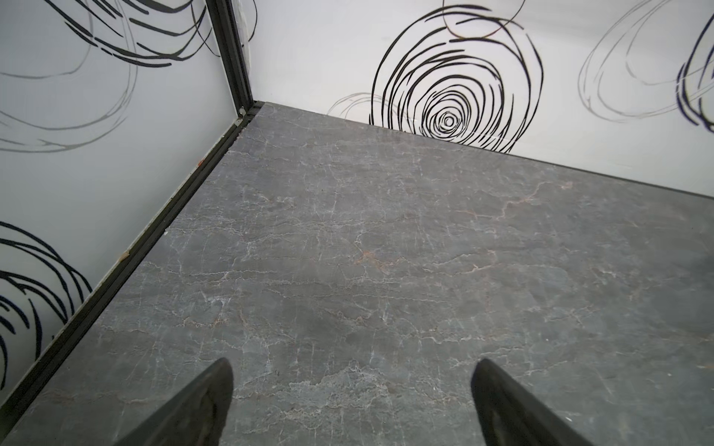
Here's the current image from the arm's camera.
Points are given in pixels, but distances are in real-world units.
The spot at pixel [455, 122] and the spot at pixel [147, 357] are 58.4 cm apart.
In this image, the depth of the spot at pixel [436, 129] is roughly 52.5 cm.
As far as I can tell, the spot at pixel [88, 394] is 22.1 cm from the camera.
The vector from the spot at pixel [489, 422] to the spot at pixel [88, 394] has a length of 32.4 cm.
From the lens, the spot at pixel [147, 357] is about 24.1 cm away.
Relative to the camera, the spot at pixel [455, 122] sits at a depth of 51.0 cm.
